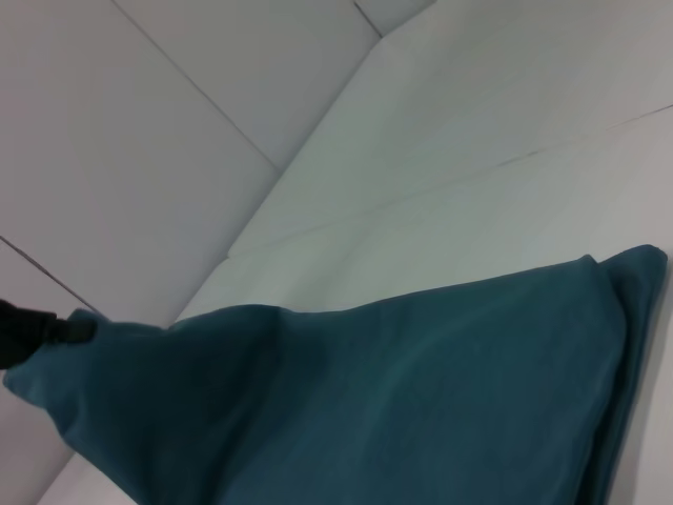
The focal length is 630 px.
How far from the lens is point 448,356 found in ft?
1.378

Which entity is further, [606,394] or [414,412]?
[414,412]

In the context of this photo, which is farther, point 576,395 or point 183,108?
point 183,108

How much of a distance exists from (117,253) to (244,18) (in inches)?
18.74

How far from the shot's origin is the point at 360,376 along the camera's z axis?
18.73 inches

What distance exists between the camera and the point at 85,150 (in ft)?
3.056

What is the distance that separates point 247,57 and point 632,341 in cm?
93.3

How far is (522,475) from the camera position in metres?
0.313

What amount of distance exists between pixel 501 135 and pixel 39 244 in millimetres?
633

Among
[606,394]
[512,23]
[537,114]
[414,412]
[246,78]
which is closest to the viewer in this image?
[606,394]

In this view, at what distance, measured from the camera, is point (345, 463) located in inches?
16.26

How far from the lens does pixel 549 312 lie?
381 mm

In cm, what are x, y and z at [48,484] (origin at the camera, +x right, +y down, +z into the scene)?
(-38.4, 30.0, 84.0)

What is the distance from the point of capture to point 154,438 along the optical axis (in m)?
0.489

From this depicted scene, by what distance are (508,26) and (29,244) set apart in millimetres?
690

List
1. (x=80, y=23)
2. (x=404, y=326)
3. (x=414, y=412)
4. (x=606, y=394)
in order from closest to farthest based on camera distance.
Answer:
(x=606, y=394) < (x=414, y=412) < (x=404, y=326) < (x=80, y=23)

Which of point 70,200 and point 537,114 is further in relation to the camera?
point 70,200

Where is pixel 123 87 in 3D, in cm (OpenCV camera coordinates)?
(-33.3, -25.4, 97.7)

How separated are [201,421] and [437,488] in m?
0.234

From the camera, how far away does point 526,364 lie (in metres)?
0.365

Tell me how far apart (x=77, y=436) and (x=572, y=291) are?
1.173ft

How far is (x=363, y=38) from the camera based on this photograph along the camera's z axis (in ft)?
4.163

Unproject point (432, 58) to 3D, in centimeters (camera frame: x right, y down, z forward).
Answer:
(13.4, -29.3, 95.2)
